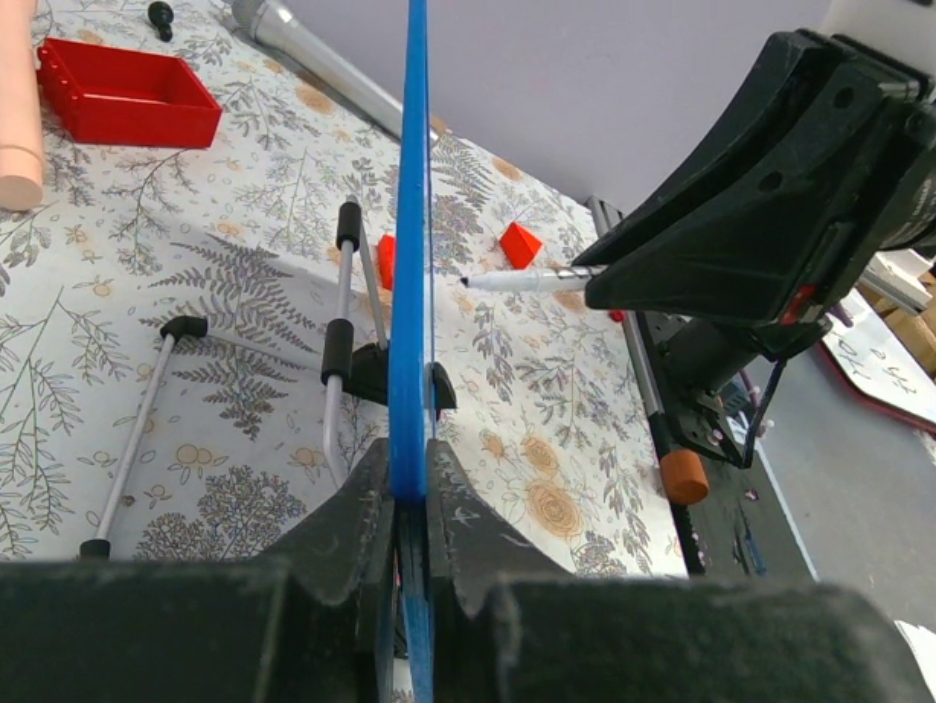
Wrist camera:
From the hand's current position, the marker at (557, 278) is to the right.
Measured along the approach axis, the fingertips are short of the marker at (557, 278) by 12 cm.
